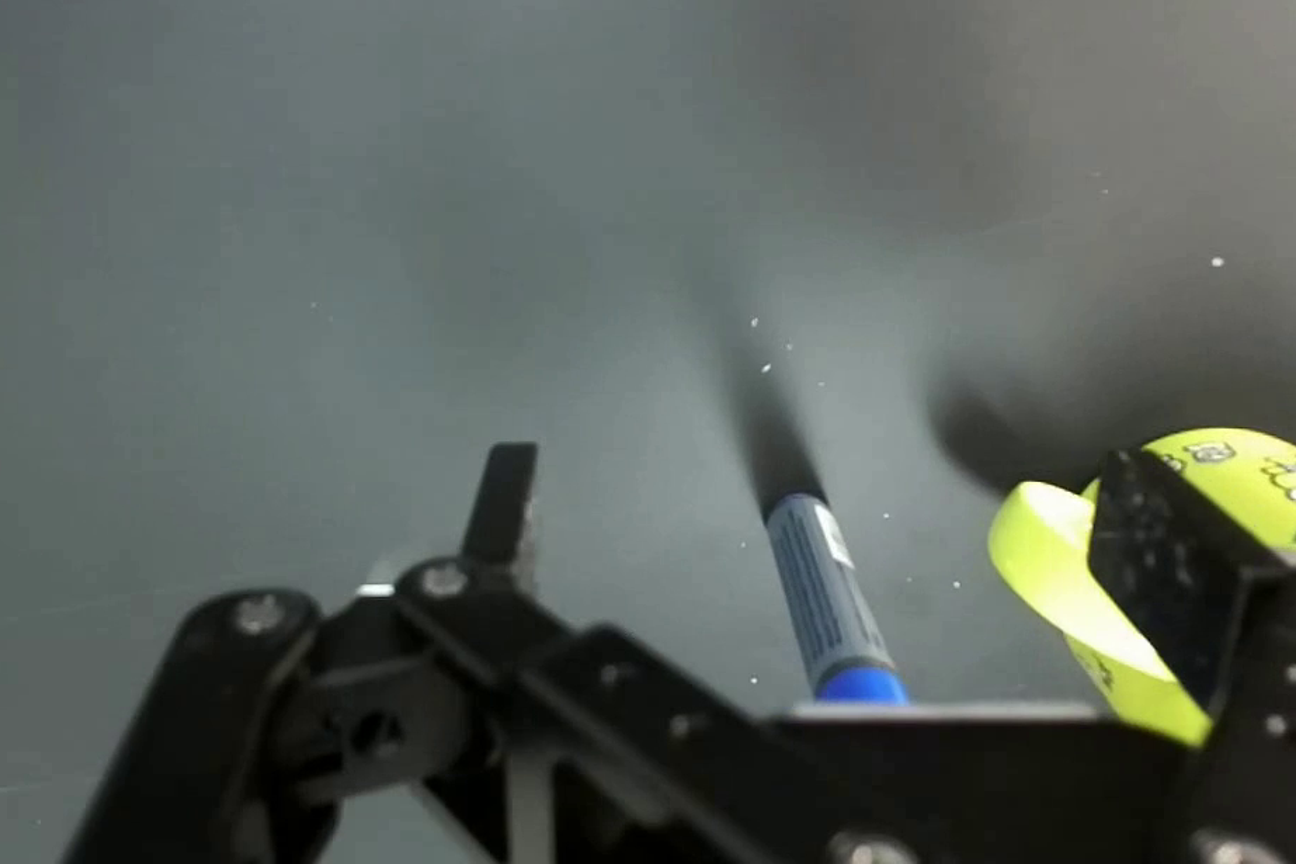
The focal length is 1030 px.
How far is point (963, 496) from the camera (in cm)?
29.0
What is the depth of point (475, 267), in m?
0.28
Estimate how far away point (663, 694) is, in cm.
9.0
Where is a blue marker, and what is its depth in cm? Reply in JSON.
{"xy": [853, 676], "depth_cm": 20.4}
